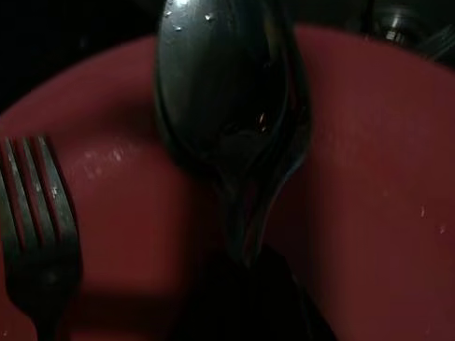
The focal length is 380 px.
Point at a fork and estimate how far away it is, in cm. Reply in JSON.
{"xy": [38, 230], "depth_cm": 11.4}
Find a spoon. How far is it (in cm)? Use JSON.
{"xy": [215, 75], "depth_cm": 9.6}
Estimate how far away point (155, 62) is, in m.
0.102
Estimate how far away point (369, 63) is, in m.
0.110
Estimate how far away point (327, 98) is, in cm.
11.1
